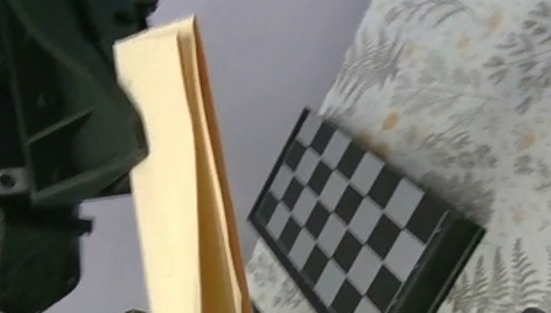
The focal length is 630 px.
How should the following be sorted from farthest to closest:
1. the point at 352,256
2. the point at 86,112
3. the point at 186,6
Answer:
1. the point at 186,6
2. the point at 352,256
3. the point at 86,112

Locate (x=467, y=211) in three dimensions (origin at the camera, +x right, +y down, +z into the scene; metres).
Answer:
(0.168, 0.048, 0.536)

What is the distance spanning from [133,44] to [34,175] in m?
0.08

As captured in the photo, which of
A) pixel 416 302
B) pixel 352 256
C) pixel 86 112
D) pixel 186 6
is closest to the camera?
pixel 86 112

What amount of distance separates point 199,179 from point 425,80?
0.53 meters

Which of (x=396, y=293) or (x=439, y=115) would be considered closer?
(x=396, y=293)

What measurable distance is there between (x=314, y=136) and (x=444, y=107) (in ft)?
0.55

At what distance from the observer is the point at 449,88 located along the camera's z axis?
24.27 inches

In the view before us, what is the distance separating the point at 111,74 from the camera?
0.22 m

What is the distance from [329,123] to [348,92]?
0.142 feet

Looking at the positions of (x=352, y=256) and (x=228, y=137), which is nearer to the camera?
(x=352, y=256)

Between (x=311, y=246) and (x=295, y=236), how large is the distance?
0.04 m

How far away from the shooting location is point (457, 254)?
20.08 inches

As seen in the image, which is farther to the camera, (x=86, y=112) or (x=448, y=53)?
(x=448, y=53)

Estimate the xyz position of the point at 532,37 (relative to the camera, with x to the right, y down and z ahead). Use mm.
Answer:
(225, -104, 546)

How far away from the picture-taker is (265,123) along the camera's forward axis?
0.85m

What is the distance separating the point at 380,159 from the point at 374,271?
0.11m

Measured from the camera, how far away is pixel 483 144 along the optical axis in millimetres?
550

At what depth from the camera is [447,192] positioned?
1.854 ft

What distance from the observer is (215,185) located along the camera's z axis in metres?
0.16

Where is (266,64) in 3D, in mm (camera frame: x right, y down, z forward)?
(-9, -114, 828)

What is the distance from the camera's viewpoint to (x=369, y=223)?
582mm

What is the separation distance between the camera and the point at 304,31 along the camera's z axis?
2.739 feet
